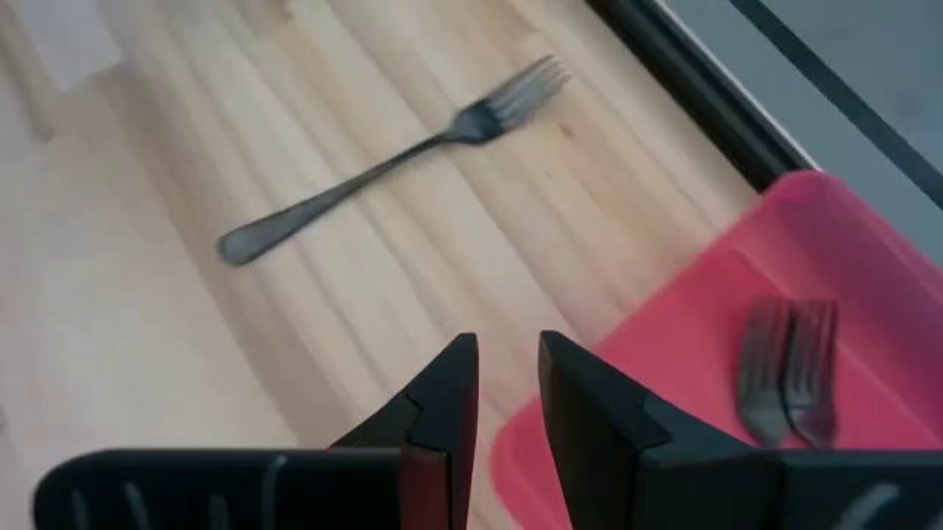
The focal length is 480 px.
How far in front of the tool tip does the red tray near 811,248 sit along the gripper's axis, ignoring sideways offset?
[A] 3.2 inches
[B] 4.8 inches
[B]
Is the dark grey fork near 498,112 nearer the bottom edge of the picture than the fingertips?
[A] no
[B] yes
[A]
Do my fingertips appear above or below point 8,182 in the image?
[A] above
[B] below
[B]
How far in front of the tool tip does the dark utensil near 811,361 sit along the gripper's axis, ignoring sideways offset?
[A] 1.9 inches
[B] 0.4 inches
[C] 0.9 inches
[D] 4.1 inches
[D]
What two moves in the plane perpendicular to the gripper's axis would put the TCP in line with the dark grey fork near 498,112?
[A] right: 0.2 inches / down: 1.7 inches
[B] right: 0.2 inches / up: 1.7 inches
[B]
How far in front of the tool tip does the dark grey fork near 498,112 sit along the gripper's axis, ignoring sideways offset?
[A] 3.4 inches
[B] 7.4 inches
[B]
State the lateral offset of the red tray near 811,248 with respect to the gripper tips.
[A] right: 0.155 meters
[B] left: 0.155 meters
[A]
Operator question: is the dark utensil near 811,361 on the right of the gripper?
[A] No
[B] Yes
[B]
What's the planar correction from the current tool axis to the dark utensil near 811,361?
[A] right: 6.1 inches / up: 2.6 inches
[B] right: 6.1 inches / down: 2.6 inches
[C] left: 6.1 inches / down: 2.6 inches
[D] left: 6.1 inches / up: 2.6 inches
[B]
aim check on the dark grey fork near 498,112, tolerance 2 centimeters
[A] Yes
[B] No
[B]
